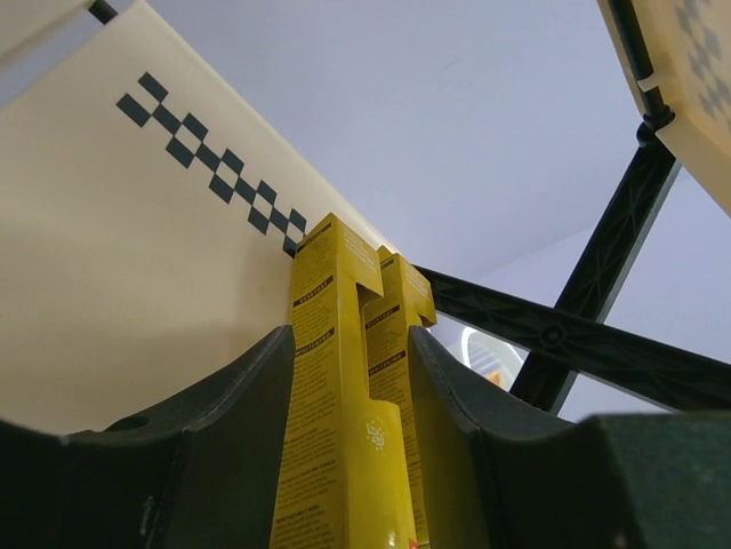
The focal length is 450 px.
Prompt: how much deeper in the frame is the spot at (244,134) than the spot at (336,402)
Use a full sentence.
Response: The extra depth of the spot at (244,134) over the spot at (336,402) is 9.0 cm.

Prompt: Roughly how far is the spot at (336,402) from the spot at (127,402) in the actual scene? Use a full sentence.
Response: distance from the spot at (336,402) to the spot at (127,402) is roughly 6.8 cm

Prompt: Between the spot at (49,37) and the spot at (517,268), which is nearer the lens? Use a full sentence.
Response: Depth-wise, of the spot at (517,268) and the spot at (49,37), the nearer is the spot at (49,37).

